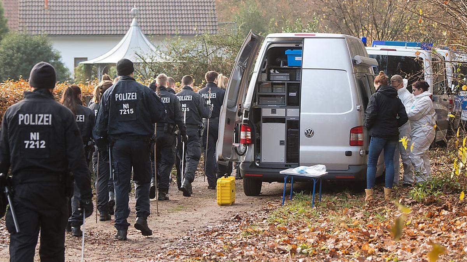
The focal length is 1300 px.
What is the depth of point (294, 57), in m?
20.937
